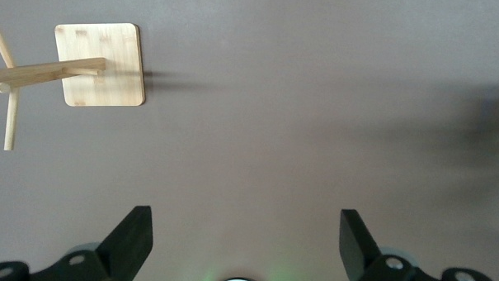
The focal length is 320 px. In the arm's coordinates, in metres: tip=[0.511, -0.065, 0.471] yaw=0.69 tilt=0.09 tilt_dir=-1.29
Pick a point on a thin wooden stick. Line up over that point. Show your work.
Thin wooden stick: at (11, 131)
Going straight down, the gripper lands at: (270, 96)
Offset right in the image ≈ -0.328 m
Offset up in the image ≈ -0.007 m
Image right, in the arm's axes = (cos(yaw), sin(yaw)) = (cos(0.69), sin(0.69)) = (0.771, 0.637)
Image up, in the arm's axes = (-sin(yaw), cos(yaw)) = (-0.637, 0.771)
Move = offset right × image right + offset up × image up = -0.328 × (0.771, 0.637) + (-0.007) × (-0.637, 0.771) = (-0.248, -0.214) m
New position = tip + move = (0.511, -0.065) + (-0.248, -0.214) = (0.263, -0.279) m
Distance to move = √((-0.248)² + (-0.214)²) = 0.328 m
Lined up before moving (within 0.02 m)? 0.328 ≥ 0.02, so no
